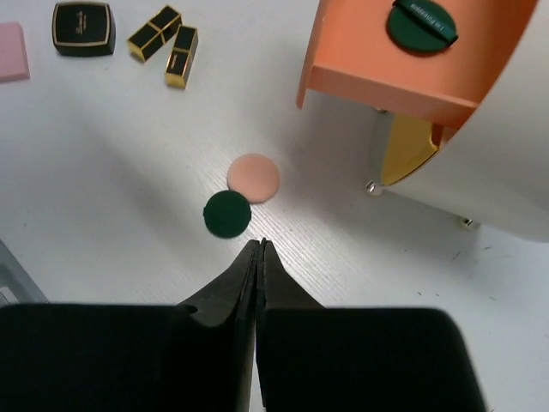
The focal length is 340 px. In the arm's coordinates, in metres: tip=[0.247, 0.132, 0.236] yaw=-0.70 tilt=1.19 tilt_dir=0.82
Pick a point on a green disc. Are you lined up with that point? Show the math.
Green disc: at (227, 212)
Going straight down, the gripper lands at: (241, 287)
Gap right in the picture ≈ -0.018 m
Gap up in the picture ≈ 0.082 m
Picture right, in the arm's axes = (cos(yaw), sin(yaw)) = (cos(-0.70), sin(-0.70)) = (0.765, -0.644)
Picture up, in the arm's axes = (-sin(yaw), cos(yaw)) = (0.644, 0.765)
Move = gap right * picture right + gap up * picture up = -0.018 * (0.765, -0.644) + 0.082 * (0.644, 0.765) = (0.039, 0.074) m
Goal = tip + move = (0.247, 0.132) + (0.039, 0.074) = (0.286, 0.206) m
Distance to move = sqrt(0.039^2 + 0.074^2) = 0.084 m
Lined up (within 0.02 m)? 0.084 >= 0.02, so no
